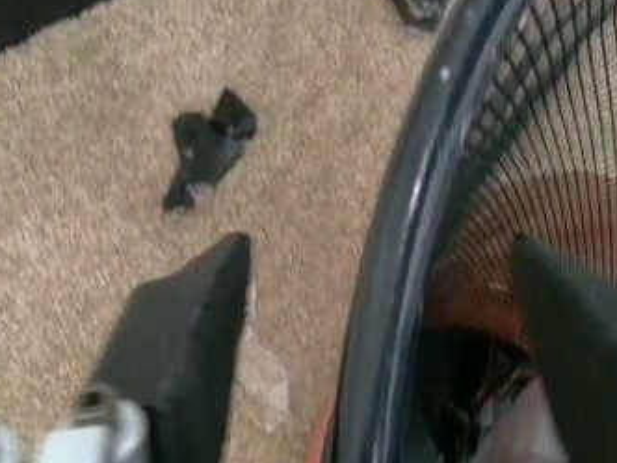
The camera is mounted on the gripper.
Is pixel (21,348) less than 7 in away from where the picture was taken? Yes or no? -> no
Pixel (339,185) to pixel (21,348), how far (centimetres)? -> Measured point to point, pixel (339,185) and pixel (21,348) are 19.1 cm apart.
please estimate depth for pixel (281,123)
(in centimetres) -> The depth of pixel (281,123) is 37.8 cm.
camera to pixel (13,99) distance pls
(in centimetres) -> The estimated depth of pixel (13,99) from the camera is 35.4 cm.
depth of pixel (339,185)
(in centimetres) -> The camera sees pixel (339,185) at a depth of 37.5 cm.
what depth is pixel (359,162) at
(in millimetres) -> From where the picture was taken, pixel (359,162) is about 380 mm away.
